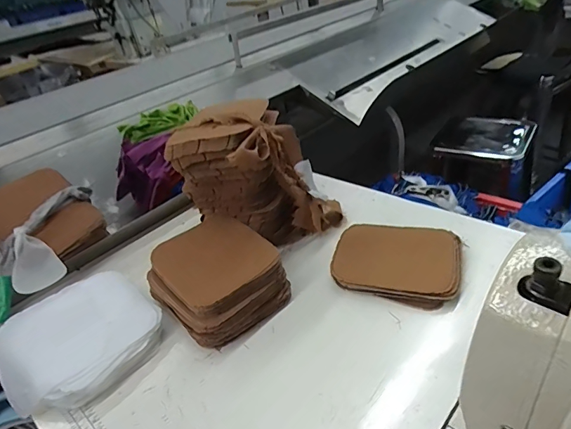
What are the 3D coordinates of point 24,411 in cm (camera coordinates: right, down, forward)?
(-26.0, 19.5, 39.9)

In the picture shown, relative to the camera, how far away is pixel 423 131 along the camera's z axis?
5.844ft

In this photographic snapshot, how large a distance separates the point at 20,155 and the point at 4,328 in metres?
0.493

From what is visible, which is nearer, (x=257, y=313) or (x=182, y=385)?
(x=182, y=385)

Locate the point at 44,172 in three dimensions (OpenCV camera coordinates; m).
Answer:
(-0.387, -0.067, 0.645)

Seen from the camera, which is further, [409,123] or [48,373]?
[409,123]

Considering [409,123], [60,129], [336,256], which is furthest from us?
[409,123]

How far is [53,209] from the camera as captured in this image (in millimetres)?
580

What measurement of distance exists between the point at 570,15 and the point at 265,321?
8.361ft

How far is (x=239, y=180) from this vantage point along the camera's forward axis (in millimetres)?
522

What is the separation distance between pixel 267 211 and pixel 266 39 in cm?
87.0

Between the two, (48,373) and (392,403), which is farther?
(48,373)

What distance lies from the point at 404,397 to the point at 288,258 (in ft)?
0.779

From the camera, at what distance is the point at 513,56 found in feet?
5.888

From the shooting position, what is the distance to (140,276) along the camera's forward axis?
57.2 cm

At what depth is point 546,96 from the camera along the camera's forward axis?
65.98 inches

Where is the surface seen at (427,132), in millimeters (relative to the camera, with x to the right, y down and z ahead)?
(635, -366, 1797)

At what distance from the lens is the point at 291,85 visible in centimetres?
120.4

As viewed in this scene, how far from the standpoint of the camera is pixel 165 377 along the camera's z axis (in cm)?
41.4

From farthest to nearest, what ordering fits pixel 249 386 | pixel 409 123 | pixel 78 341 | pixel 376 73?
pixel 409 123
pixel 376 73
pixel 78 341
pixel 249 386

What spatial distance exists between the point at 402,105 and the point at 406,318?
1301 millimetres

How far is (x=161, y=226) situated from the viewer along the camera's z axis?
0.674 meters

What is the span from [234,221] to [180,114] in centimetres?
35.0
